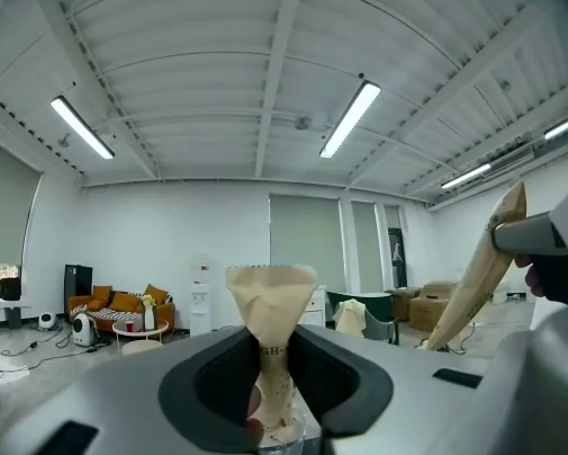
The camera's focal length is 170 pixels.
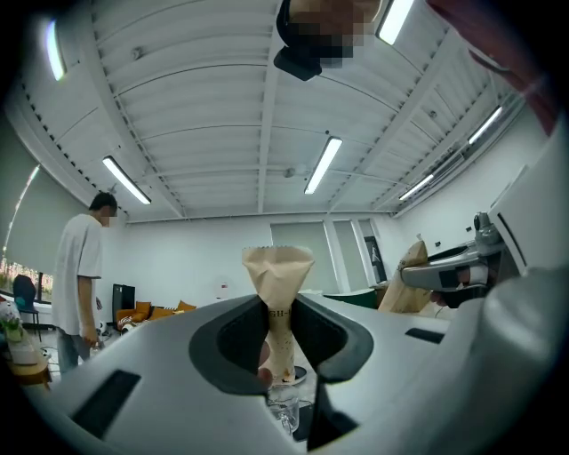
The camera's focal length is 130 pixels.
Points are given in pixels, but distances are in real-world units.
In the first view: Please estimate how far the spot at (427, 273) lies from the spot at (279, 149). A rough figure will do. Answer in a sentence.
The segment joining the spot at (427, 273) and the spot at (279, 149) has a length of 473 centimetres.
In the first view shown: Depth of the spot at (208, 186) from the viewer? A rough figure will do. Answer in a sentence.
The picture puts the spot at (208, 186) at a depth of 293 centimetres.
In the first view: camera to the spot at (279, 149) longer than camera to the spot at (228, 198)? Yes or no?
no
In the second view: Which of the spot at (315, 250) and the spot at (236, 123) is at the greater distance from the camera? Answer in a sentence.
Between the spot at (315, 250) and the spot at (236, 123), the object deeper in the scene is the spot at (315, 250).
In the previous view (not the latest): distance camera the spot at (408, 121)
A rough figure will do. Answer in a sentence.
Relative to the camera, the spot at (408, 121) sits at a depth of 184 centimetres.
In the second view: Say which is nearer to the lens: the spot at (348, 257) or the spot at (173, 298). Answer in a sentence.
Weighing the spot at (348, 257) against the spot at (173, 298) for camera distance, the nearer is the spot at (173, 298).
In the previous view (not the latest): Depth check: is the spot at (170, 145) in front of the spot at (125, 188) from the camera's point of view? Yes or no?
yes
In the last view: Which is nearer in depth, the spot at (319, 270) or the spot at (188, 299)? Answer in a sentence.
Between the spot at (319, 270) and the spot at (188, 299), the lens is nearest to the spot at (188, 299).
